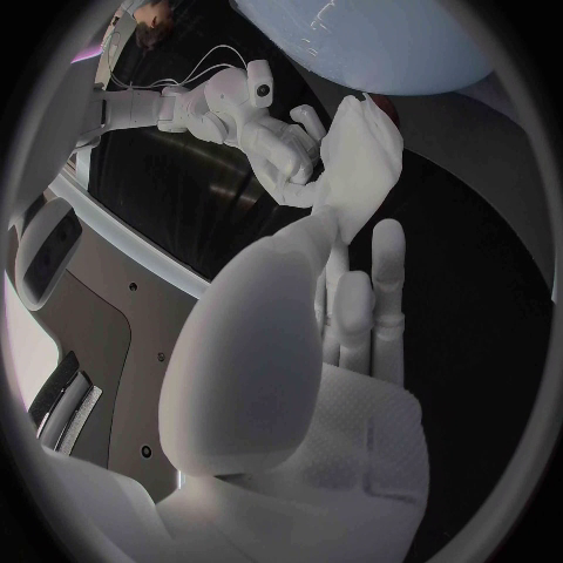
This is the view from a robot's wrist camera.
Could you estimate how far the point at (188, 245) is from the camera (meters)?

Looks like 1.349 m.

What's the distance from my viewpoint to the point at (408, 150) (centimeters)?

I'd say 23.3 cm.

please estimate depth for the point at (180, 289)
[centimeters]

About 134.6 cm from the camera.

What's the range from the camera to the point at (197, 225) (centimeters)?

121.0 cm or so.

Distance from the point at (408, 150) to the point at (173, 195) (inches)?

About 56.2 in.

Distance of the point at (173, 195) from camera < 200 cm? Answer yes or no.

Yes.

